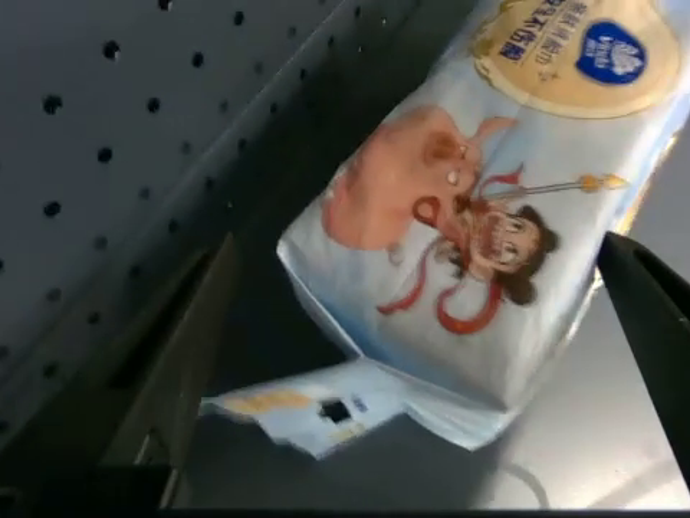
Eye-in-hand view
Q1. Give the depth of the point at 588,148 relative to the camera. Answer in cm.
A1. 12.6

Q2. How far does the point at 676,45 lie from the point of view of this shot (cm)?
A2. 13.5

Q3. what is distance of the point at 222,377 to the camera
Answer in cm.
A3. 24.2

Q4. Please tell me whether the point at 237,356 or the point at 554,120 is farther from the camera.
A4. point at 237,356

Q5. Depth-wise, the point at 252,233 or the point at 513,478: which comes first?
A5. point at 513,478

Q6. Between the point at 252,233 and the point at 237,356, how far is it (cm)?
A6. 7.0

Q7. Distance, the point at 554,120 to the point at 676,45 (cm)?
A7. 4.7

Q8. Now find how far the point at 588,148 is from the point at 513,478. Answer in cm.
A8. 13.8

